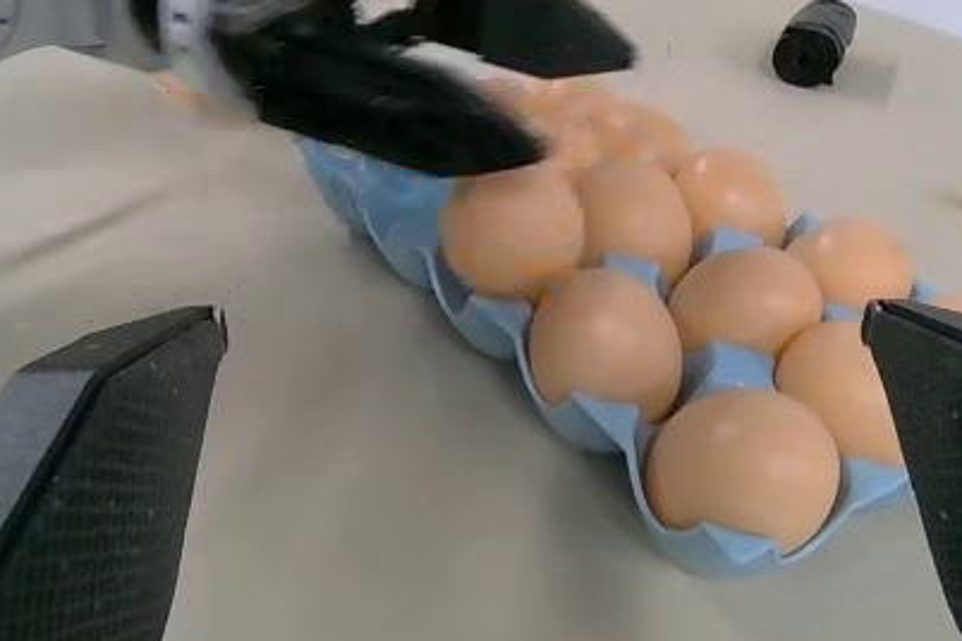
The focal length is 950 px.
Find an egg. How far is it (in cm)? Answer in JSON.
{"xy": [745, 462], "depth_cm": 22.1}
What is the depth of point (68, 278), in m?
0.318
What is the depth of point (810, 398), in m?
0.246
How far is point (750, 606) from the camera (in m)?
0.230
